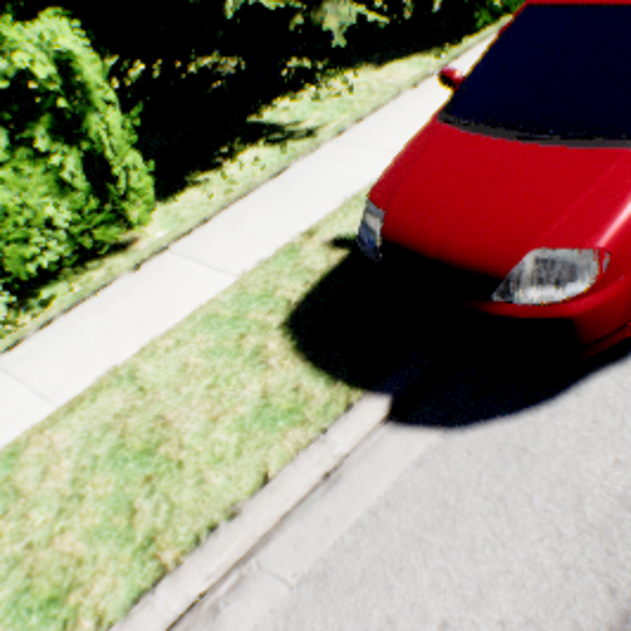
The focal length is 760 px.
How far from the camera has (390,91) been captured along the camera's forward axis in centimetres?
887

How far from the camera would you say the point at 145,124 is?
414 inches

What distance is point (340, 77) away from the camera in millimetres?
9915

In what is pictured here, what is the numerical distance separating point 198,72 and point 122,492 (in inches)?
344

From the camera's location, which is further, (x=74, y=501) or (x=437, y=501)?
(x=74, y=501)

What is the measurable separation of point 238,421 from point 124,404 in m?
0.95

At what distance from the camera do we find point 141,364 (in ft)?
18.4

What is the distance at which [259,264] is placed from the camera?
6.36 metres

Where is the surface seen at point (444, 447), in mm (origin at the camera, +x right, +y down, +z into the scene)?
(747, 764, 4307)

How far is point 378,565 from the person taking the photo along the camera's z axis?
3.77 m

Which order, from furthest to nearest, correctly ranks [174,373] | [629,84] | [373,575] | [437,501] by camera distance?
[174,373] > [629,84] > [437,501] > [373,575]

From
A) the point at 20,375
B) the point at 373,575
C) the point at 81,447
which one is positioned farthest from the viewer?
the point at 20,375

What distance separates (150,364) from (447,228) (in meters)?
2.44

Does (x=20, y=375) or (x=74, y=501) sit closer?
(x=74, y=501)

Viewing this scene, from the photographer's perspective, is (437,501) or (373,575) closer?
(373,575)

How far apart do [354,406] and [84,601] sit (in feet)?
6.06

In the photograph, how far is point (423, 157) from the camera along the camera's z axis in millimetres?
4979

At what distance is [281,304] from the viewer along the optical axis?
5.77 metres

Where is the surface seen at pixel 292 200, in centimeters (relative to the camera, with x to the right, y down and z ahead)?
(-20, -107, 721)

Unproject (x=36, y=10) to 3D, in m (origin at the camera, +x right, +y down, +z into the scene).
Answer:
(-3.04, -3.32, 8.56)

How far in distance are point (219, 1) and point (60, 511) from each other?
560 centimetres

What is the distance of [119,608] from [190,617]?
1.20 ft

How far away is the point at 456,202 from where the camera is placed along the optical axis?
4.51 m
